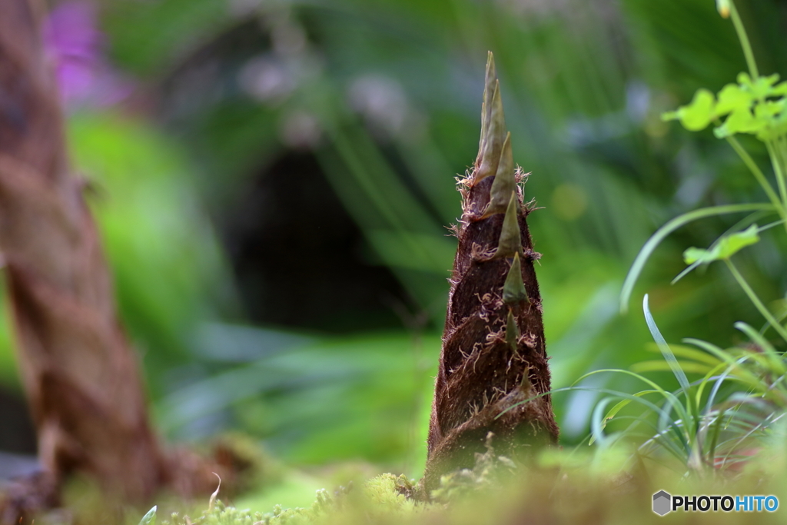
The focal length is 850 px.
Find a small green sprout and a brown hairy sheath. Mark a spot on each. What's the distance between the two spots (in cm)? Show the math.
Small green sprout: at (723, 247), depth ~ 39.8 cm
Brown hairy sheath: at (490, 317), depth ~ 39.5 cm
Difference across the image ~ 11.4 cm
Depth difference = 39.8 - 39.5 = 0.3 cm
Straight-line distance = sqrt(difference across the image**2 + depth difference**2) = sqrt(11.4**2 + 0.3**2) = 11.4 cm
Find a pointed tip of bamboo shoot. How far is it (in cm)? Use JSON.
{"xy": [486, 104], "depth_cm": 39.5}
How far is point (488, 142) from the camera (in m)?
0.395
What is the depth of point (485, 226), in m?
0.398
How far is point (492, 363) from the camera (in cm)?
39.6
